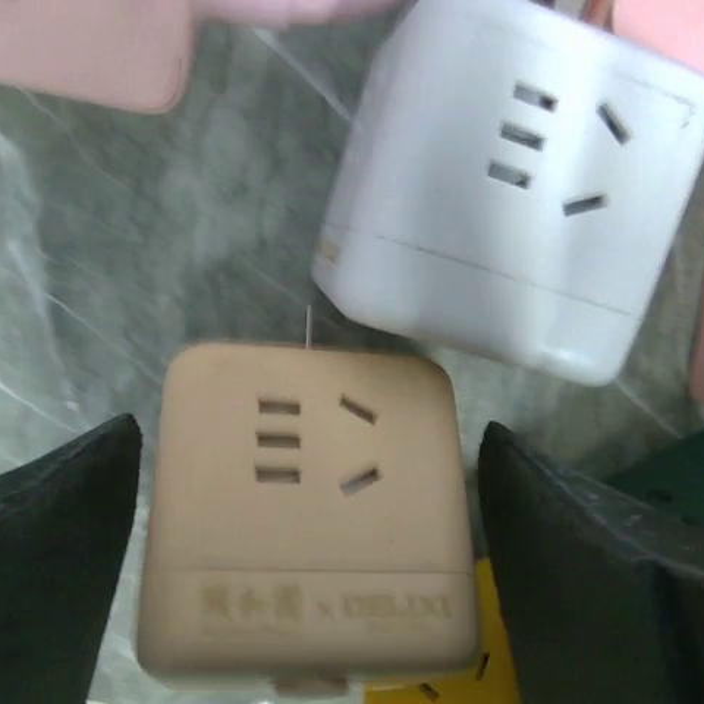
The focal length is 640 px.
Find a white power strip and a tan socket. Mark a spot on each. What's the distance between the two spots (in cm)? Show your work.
White power strip: pixel (533, 128), depth ~ 10.1 cm
Tan socket: pixel (308, 583), depth ~ 10.0 cm
Offset across the image ~ 8.1 cm
Depth offset = 10.1 - 10.0 = 0.1 cm
Total distance = sqrt(offset across the image**2 + depth offset**2) = sqrt(8.1**2 + 0.1**2) = 8.1 cm
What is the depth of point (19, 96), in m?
0.142
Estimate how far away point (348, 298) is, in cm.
10.8
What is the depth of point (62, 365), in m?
0.156
